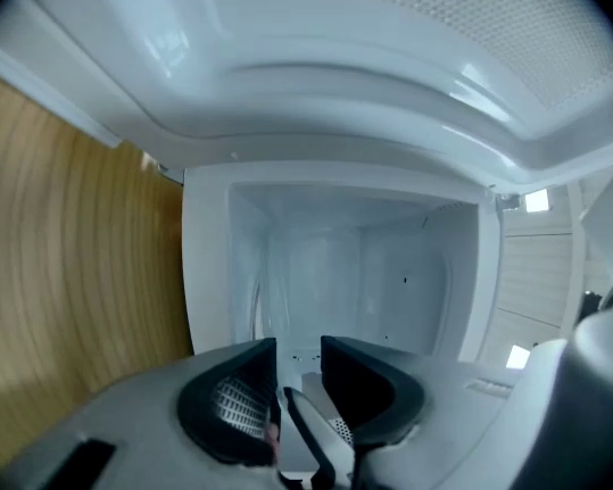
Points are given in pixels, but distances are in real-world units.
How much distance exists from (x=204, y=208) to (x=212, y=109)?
53 mm

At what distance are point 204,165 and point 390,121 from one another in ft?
0.26

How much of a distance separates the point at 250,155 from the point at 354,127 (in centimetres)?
4.3

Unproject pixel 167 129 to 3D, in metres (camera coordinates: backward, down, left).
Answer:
(-0.041, -0.040, 0.045)

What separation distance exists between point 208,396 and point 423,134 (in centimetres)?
11.4

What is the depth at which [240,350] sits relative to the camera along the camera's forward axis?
0.236ft

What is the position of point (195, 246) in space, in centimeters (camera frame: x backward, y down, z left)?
(-8.0, 0.0, 5.9)

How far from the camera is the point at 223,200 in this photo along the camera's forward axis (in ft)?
0.26

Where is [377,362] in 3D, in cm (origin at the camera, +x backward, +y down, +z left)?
(-6.1, 4.9, -3.1)

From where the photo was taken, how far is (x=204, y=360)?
5.7 centimetres

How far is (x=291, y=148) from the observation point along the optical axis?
6.5 cm

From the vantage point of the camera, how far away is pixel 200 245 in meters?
0.08

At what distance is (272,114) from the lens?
0.147 ft

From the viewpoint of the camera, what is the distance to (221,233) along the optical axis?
8.1cm

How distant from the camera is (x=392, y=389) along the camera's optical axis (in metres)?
0.04

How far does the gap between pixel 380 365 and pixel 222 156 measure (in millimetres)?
110

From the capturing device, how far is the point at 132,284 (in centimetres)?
6.4
